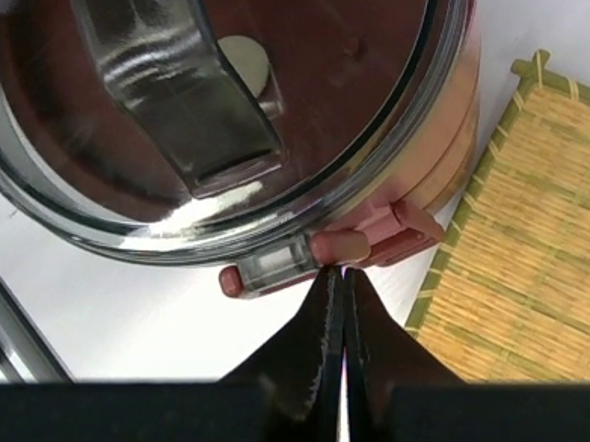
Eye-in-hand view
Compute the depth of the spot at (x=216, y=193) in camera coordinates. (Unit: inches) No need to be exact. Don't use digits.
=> Six inches
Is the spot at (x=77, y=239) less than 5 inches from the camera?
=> No
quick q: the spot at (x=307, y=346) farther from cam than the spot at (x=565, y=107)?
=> No
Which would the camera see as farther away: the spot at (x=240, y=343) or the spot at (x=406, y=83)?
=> The spot at (x=240, y=343)
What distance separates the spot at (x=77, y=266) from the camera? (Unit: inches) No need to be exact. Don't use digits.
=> Eighteen inches
